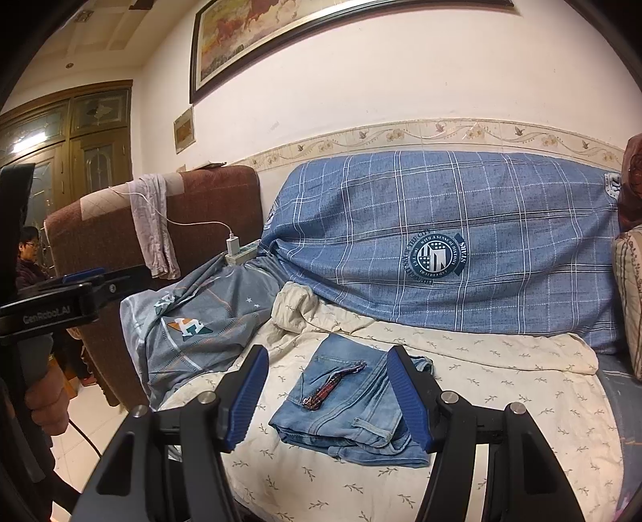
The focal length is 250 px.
how far between the spot at pixel column 402, row 202 and the folded blue jeans seen at column 353, row 406
I need it in centimeters. 49.7 cm
If you measured straight from the dark red strap seen at column 333, row 386 to the spot at pixel column 439, row 254 with a ruler, what would you get in centimeters? 38.9 cm
Camera distance of the dark red strap seen at column 333, row 386 in centimeters? 35.5 cm
Which is further off, the folded blue jeans seen at column 353, row 406 or the spot at pixel column 158, row 307? the spot at pixel column 158, row 307
Guess how far the spot at pixel column 451, row 147 is from the lens. I need it in centimeters. 68.5 cm
Distance of the spot at pixel column 439, row 254 from the lens in centimeters? 53.9 cm
